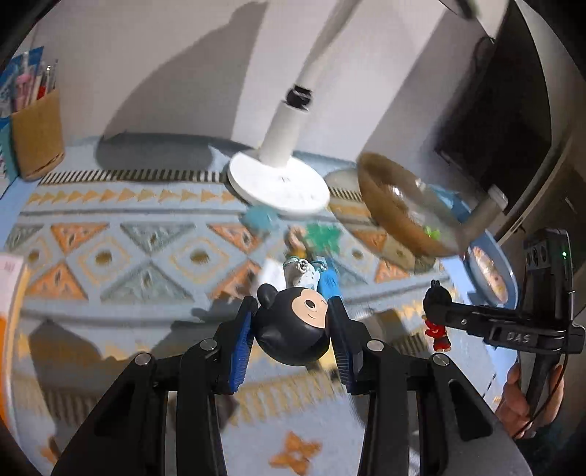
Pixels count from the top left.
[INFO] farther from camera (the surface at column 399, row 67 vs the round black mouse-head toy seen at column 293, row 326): the surface at column 399, row 67
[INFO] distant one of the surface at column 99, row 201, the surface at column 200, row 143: the surface at column 200, row 143
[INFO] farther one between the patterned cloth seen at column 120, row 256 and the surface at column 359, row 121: the surface at column 359, row 121
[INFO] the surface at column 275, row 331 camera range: 9 cm
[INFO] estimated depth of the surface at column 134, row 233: 19 cm
